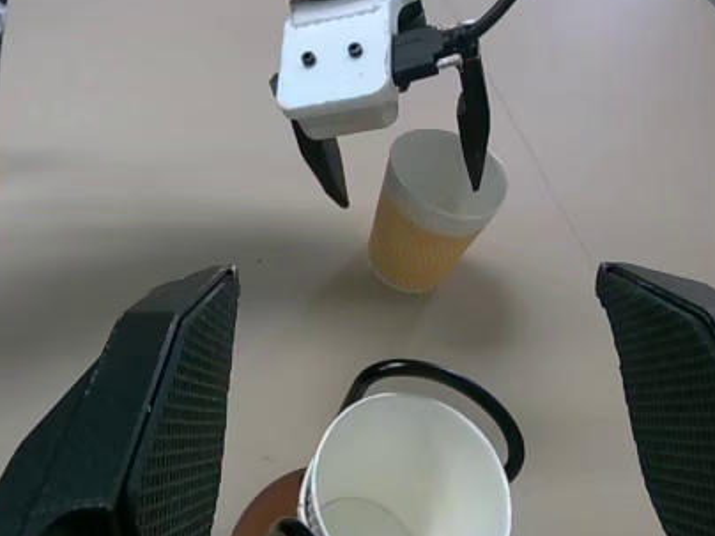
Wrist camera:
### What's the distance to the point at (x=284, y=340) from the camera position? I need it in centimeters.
Approximately 40.3 cm.

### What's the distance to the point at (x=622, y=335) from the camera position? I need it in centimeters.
It's roughly 10.0 cm from the lens.

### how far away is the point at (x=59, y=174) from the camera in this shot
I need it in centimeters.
Somewhere near 43.0 cm.

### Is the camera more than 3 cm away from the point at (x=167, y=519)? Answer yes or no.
Yes.

